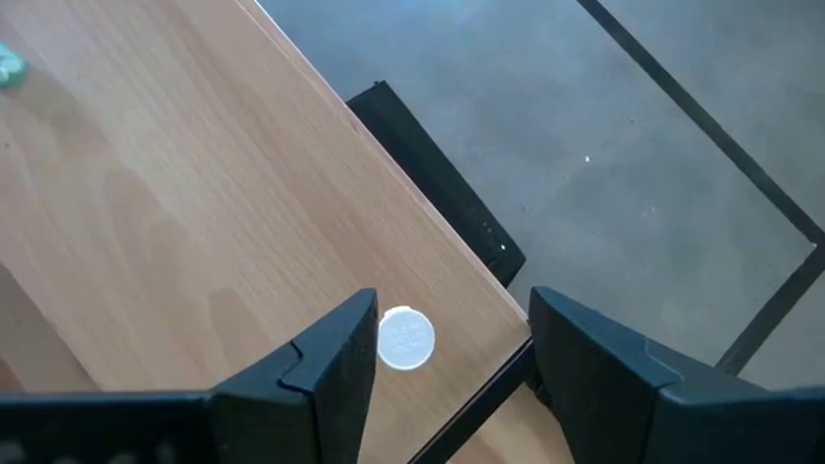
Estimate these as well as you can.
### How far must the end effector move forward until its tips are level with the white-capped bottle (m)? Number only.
0.062

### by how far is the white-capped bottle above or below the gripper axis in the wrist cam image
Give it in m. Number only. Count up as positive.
-0.053

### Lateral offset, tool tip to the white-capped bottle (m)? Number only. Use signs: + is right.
-0.017

